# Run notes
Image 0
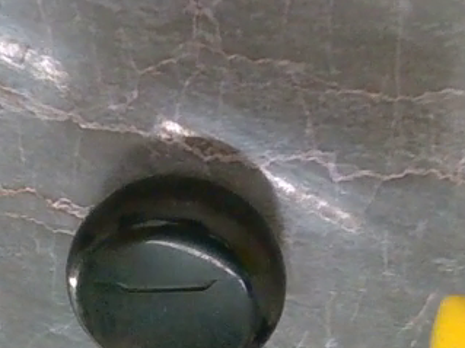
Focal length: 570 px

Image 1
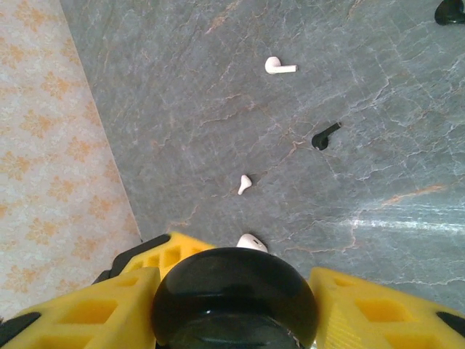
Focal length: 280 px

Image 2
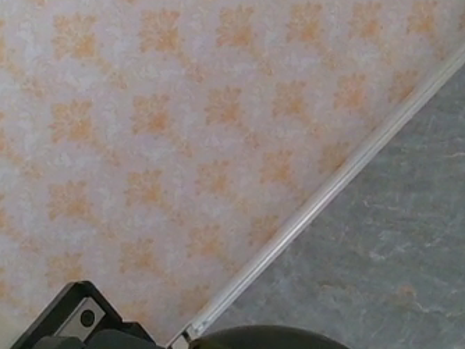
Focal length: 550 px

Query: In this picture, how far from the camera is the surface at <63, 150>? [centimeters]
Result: approx. 61.4 cm
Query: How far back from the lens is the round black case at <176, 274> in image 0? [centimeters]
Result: approx. 12.1 cm
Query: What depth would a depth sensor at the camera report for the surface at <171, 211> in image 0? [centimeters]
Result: approx. 12.1 cm
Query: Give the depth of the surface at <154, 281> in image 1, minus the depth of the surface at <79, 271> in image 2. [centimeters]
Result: -59.6 cm
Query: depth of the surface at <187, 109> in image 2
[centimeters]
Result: approx. 66.6 cm
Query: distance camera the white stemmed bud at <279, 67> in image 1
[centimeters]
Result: approx. 27.8 cm
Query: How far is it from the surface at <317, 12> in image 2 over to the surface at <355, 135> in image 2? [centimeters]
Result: approx. 18.7 cm
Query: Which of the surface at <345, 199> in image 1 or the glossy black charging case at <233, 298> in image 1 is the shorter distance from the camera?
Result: the glossy black charging case at <233, 298> in image 1
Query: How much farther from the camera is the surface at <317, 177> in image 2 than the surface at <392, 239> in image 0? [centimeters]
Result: 65.3 cm
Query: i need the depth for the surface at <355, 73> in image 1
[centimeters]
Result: approx. 24.2 cm
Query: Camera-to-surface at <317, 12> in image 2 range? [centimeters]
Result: approx. 70.0 cm
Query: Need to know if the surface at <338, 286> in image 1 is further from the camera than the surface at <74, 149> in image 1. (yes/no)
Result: no
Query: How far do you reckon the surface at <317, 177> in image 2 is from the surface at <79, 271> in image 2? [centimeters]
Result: approx. 35.6 cm
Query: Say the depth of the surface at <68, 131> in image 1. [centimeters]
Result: approx. 62.5 cm
